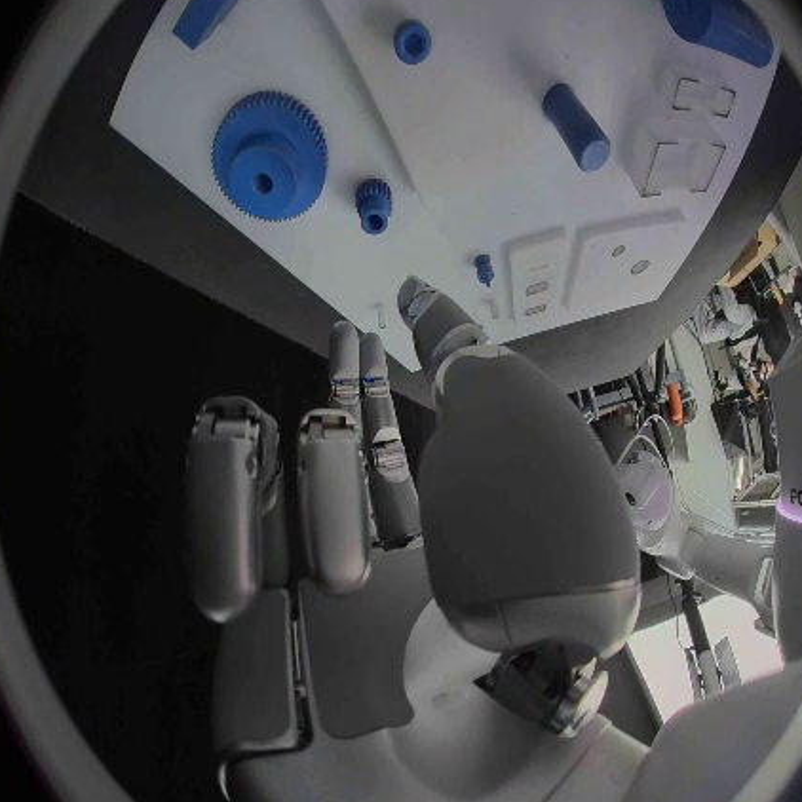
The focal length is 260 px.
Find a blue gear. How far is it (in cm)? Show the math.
Pixel: (373, 198)
Opposite edges: (374, 179), (374, 234)
Apparent size = 234 - 179 = 55 px
Actual size ≈ 2.7 cm
Distance = focal length * actual size / apparent size = 260 * 2.7 / 55 = 12.8 cm
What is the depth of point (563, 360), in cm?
44.6
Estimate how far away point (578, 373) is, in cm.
54.3
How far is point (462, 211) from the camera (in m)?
0.154
